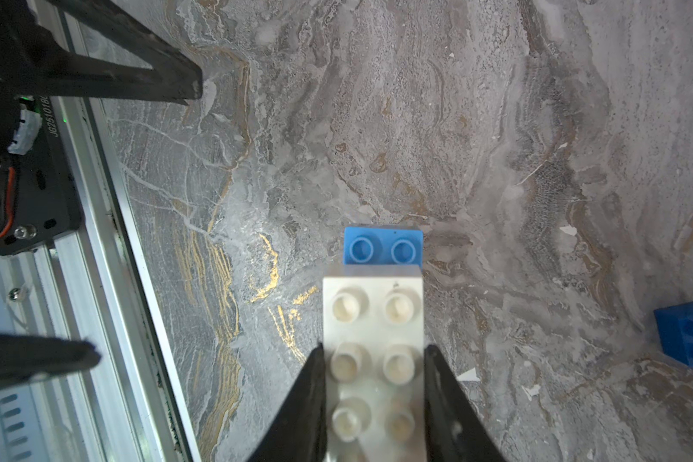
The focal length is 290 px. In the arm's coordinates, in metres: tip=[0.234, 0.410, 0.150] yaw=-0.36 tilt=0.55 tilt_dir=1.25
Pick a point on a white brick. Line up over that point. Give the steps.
White brick: pixel (374, 302)
Spot straight below the gripper: (378, 364)
Error right in the image ≈ -0.001 m
Error up in the image ≈ 0.020 m
Image right, in the arm's axes = (cos(yaw), sin(yaw)) = (cos(-0.36), sin(-0.36)) = (0.936, -0.352)
Image up, in the arm's axes = (-sin(yaw), cos(yaw)) = (0.352, 0.936)
Move = error right × image right + error up × image up = -0.001 × (0.936, -0.352) + 0.020 × (0.352, 0.936) = (0.006, 0.019) m
Goal = tip + move = (0.234, 0.410) + (0.006, 0.019) = (0.240, 0.429) m
Distance to move = √(0.006² + 0.019²) = 0.01992 m
Already lined up (within 0.02 m)? 0.01992 < 0.02, so yes
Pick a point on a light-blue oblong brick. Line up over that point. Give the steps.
Light-blue oblong brick: pixel (383, 247)
Spot straight below the gripper: (378, 364)
Error right in the image ≈ 0.002 m
Error up in the image ≈ 0.035 m
Image right, in the arm's axes = (cos(yaw), sin(yaw)) = (cos(-0.36), sin(-0.36)) = (0.936, -0.352)
Image up, in the arm's axes = (-sin(yaw), cos(yaw)) = (0.352, 0.936)
Move = error right × image right + error up × image up = 0.002 × (0.936, -0.352) + 0.035 × (0.352, 0.936) = (0.014, 0.032) m
Goal = tip + move = (0.234, 0.410) + (0.014, 0.032) = (0.248, 0.442) m
Distance to move = √(0.014² + 0.032²) = 0.035 m
Already lined up (within 0.02 m)? 0.035 ≥ 0.02, so no
